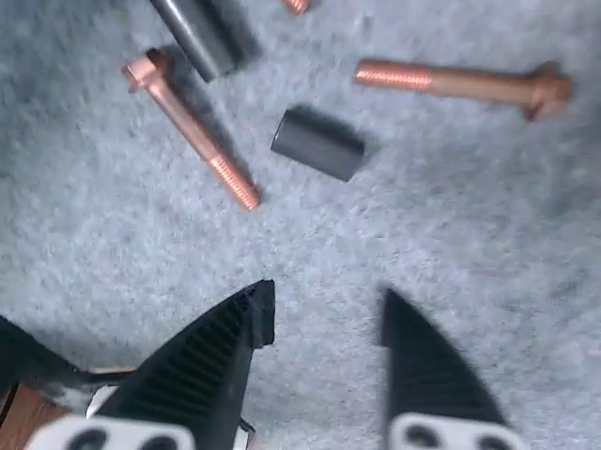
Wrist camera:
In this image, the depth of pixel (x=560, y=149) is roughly 175 mm.
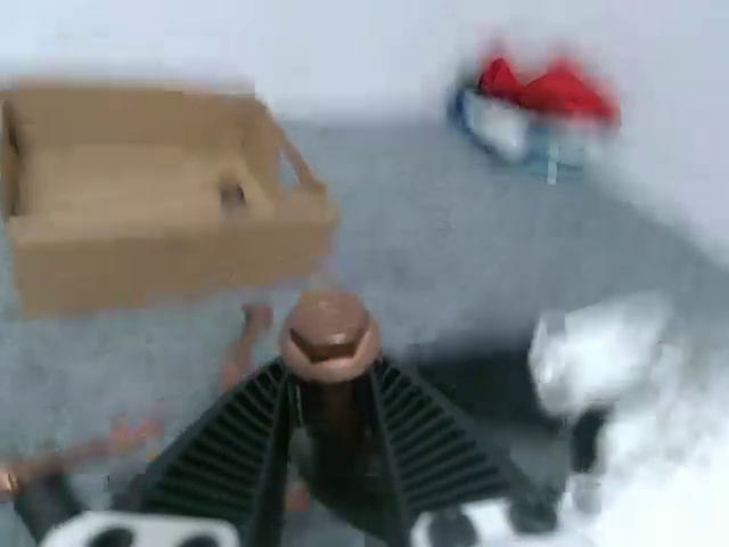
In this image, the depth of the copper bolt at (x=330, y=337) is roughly 101 mm.
